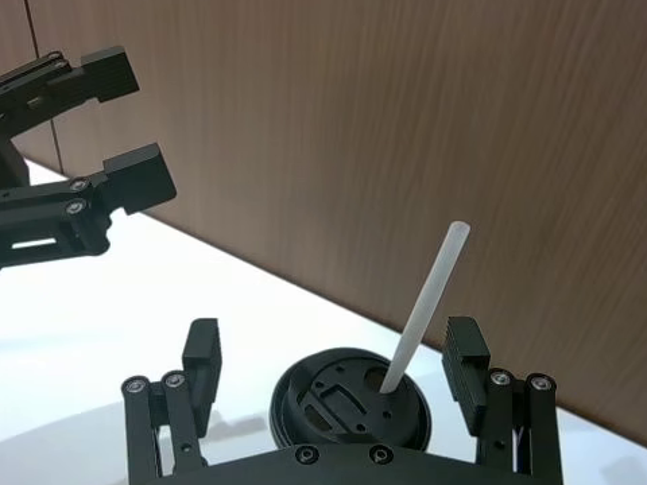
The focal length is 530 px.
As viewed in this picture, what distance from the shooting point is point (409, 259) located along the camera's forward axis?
43.0cm

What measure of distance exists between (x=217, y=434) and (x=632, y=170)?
0.324 meters

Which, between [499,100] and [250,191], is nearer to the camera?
[499,100]

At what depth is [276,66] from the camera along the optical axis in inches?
16.27

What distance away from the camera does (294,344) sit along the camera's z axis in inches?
18.17

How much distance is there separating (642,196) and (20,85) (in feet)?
1.102

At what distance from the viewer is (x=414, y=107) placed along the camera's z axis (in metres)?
0.372

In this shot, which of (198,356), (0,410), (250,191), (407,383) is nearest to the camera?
(198,356)

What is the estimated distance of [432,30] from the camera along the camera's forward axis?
344mm

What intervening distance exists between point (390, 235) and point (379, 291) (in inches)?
2.30

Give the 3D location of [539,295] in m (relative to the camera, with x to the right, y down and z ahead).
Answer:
(0.155, 0.038, 0.385)

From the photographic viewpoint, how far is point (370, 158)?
40.7cm

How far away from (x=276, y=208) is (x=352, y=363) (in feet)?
0.689

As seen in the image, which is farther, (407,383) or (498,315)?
(498,315)

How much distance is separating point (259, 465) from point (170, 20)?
0.424 m

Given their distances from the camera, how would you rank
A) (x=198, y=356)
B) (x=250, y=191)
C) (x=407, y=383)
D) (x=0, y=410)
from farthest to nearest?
(x=250, y=191)
(x=0, y=410)
(x=407, y=383)
(x=198, y=356)

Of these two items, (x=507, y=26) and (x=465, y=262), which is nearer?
(x=507, y=26)

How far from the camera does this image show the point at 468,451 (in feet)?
1.267

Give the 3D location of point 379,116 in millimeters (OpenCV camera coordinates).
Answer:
(40, -91, 388)

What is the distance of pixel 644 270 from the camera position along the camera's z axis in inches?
13.40

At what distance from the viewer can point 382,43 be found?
36.4 cm

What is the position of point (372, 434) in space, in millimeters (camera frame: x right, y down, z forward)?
(25, 99, 270)

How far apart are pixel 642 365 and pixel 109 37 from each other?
519 mm
